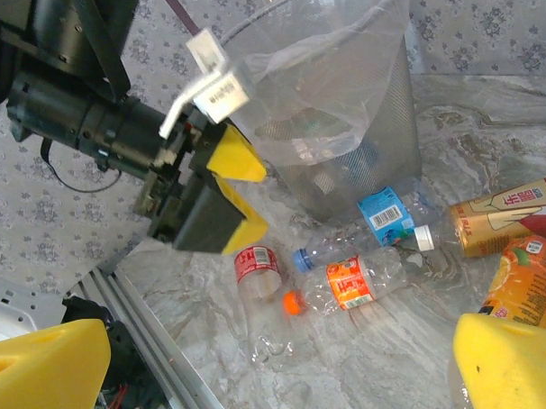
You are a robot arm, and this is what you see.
Measured left/right from the fingertips, the white cap sits 17.4 centimetres right.
In the gripper's forward direction, the gap from the tips to the white cap measures 29.0 centimetres.
